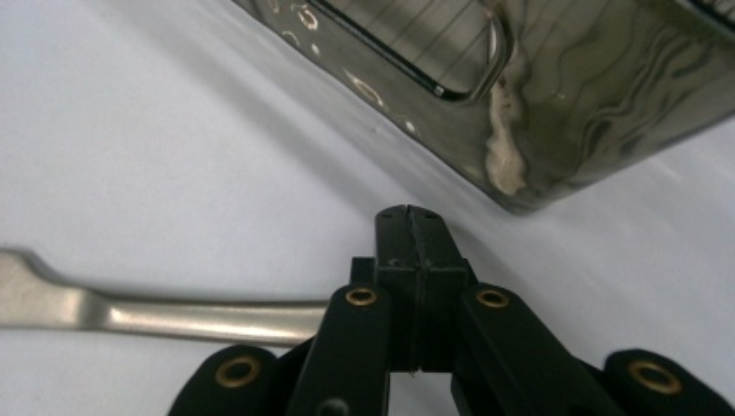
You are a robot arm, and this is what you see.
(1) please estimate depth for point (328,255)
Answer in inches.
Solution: 4.3 in.
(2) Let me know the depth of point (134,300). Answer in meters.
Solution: 0.104 m.
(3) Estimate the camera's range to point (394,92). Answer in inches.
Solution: 4.1 in.
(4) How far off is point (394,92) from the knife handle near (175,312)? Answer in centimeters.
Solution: 8.6 cm.
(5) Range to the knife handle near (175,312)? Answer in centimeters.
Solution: 10.3 cm.
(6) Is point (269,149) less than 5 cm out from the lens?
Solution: No.
